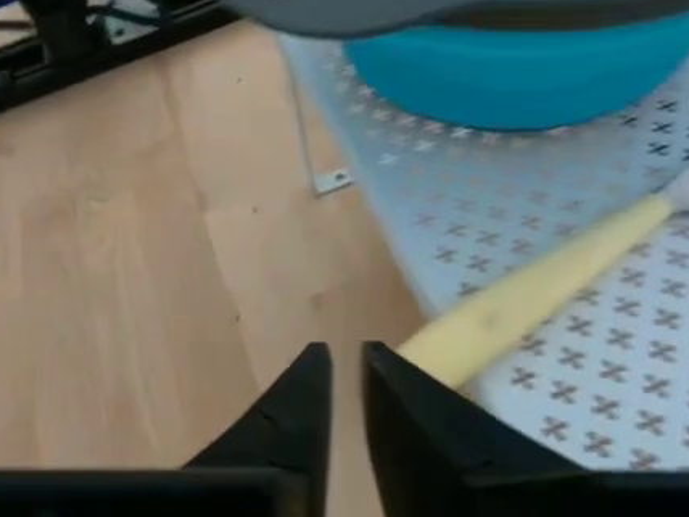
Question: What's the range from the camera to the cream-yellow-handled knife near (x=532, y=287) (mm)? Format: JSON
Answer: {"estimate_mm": 164}

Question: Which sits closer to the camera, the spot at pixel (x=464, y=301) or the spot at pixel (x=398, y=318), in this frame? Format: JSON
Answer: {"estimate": "spot at pixel (x=464, y=301)"}

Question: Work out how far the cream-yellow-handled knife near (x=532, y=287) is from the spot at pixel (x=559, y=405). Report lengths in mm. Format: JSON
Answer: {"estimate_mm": 35}

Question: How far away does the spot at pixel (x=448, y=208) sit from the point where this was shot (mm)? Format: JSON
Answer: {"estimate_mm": 190}

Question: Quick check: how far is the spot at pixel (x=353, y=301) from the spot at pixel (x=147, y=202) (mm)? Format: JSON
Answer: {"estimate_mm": 180}

